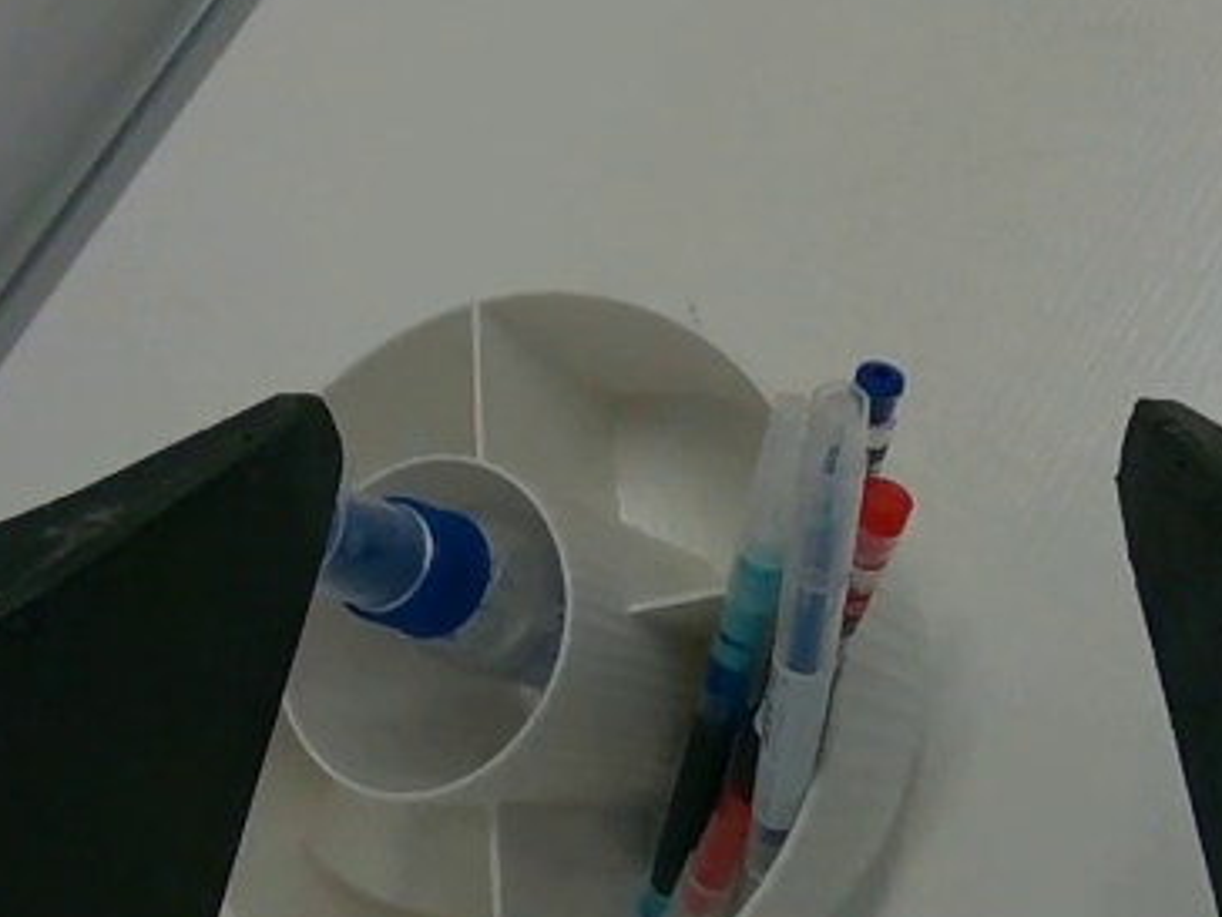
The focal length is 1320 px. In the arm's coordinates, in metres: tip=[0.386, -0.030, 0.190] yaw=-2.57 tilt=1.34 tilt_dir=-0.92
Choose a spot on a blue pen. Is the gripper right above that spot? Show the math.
Blue pen: pixel (817, 562)
Going straight down, the gripper lands at: (1021, 671)
Offset right in the picture ≈ -0.009 m
Offset up in the picture ≈ 0.000 m
Picture right, in the arm's axes = (cos(yaw), sin(yaw)) = (cos(-2.57), sin(-2.57)) = (-0.841, -0.541)
Picture up, in the arm's axes = (-sin(yaw), cos(yaw)) = (0.541, -0.841)
Move = offset right * picture right + offset up * picture up = -0.009 * (-0.841, -0.541) + 0.000 * (0.541, -0.841) = (0.008, 0.005) m
Goal = tip + move = (0.386, -0.030) + (0.008, 0.005) = (0.394, -0.025) m
Length of the move = sqrt(0.008^2 + 0.005^2) = 0.009 m
Lined up (within 0.02 m)? 0.009 < 0.02, so yes
